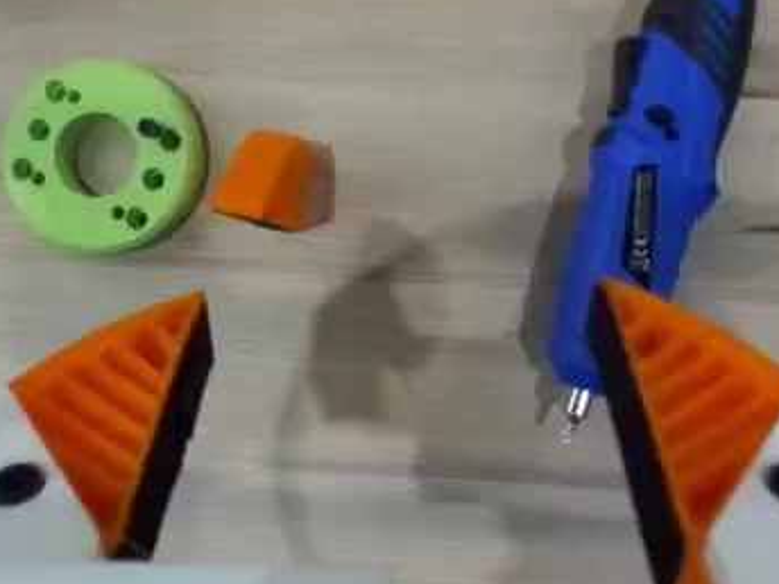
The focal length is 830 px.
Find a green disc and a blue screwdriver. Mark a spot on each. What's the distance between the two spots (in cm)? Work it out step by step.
Green disc: at (91, 91), depth ≈ 37.2 cm
Blue screwdriver: at (680, 64), depth ≈ 33.9 cm
Difference in the image plane ≈ 25.2 cm
Depth difference = 37.2 - 33.9 = 3.3 cm
Straight-line distance = sqrt(difference in the image plane^2 + depth difference^2) = sqrt(25.2^2 + 3.3^2) = 25.4 cm
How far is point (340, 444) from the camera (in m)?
0.383
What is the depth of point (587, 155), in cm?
37.8
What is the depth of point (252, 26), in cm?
38.8
